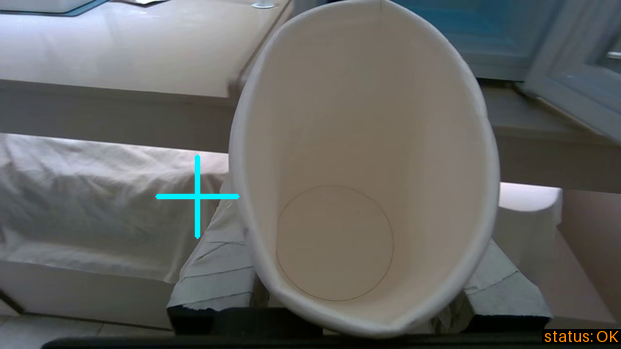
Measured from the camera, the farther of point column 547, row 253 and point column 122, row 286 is point column 122, row 286.
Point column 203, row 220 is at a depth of 29.1 in.
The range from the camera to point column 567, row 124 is 16.7 in.
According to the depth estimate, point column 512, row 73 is 18.8 in from the camera.
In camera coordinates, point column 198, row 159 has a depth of 29.8 in.
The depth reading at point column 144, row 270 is 30.8 in.
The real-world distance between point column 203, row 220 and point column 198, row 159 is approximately 5.8 in.
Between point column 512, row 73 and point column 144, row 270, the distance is 34.5 in.
